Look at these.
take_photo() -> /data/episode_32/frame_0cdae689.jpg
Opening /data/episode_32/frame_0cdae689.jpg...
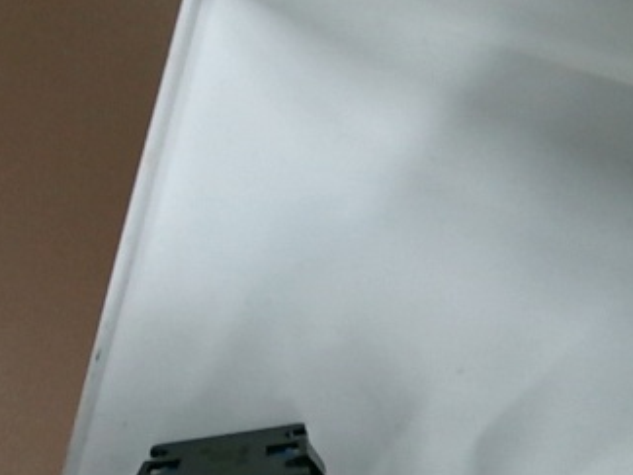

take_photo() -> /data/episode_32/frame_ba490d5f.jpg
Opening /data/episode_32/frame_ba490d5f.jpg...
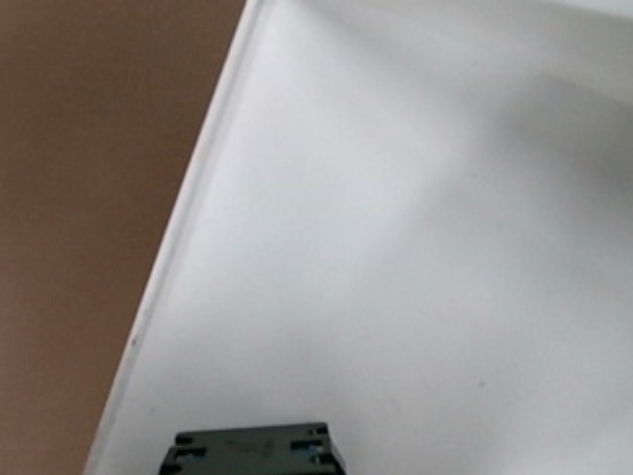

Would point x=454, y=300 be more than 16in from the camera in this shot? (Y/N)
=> N
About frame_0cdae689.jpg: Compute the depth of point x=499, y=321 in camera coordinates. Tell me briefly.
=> About 6.5in.
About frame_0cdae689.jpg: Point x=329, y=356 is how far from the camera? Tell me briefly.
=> It's about 6.5in away.
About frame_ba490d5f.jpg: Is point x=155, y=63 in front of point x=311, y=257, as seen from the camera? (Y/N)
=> N
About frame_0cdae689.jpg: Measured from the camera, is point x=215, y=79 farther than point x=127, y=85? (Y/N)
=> N
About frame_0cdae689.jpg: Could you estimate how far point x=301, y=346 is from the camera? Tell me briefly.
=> It's roughly 6.4in from the lens.
